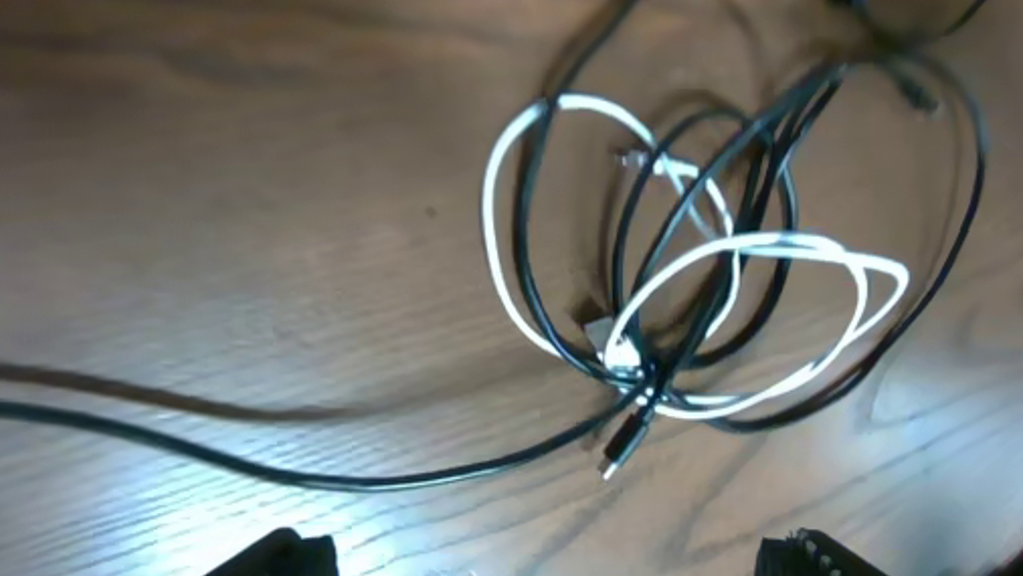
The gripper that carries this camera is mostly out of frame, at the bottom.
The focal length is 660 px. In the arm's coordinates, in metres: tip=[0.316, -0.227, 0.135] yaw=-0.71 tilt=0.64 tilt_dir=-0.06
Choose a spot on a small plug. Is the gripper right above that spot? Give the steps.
Small plug: pixel (617, 453)
Where the gripper would land: (328, 402)
Offset right in the image: about 0.115 m
Offset up in the image: about -0.031 m
Image right, in the arm's axes = (cos(yaw), sin(yaw)) = (cos(-0.71), sin(-0.71)) = (0.758, -0.652)
Image up, in the arm's axes = (-sin(yaw), cos(yaw)) = (0.652, 0.758)
Move = offset right * image right + offset up * image up = 0.115 * (0.758, -0.652) + (-0.031) * (0.652, 0.758) = (0.067, -0.098) m
Goal = tip + move = (0.316, -0.227) + (0.067, -0.098) = (0.383, -0.325) m
Distance to move = sqrt(0.067^2 + (-0.098)^2) = 0.119 m
Lined up (within 0.02 m)? 0.119 >= 0.02, so no
